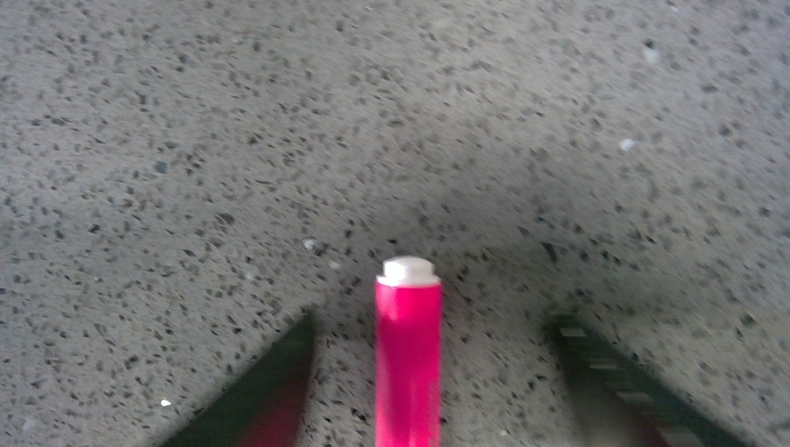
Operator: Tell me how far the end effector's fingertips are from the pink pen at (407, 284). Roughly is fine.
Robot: 1 cm
